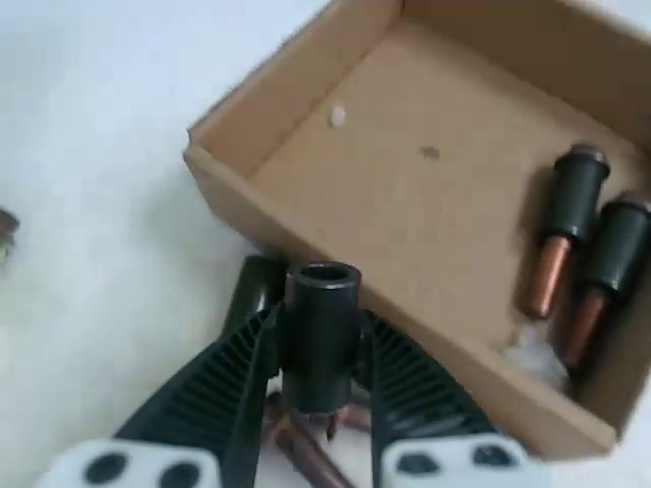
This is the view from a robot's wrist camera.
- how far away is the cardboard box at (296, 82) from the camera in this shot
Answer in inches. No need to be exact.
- Looks like 8 inches.
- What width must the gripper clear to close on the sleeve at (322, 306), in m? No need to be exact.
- Something like 0.02 meters.
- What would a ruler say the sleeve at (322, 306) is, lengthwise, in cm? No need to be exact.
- Best guess, 4 centimeters.
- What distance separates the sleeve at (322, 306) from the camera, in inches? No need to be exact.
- The sleeve at (322, 306) sits about 4 inches away.
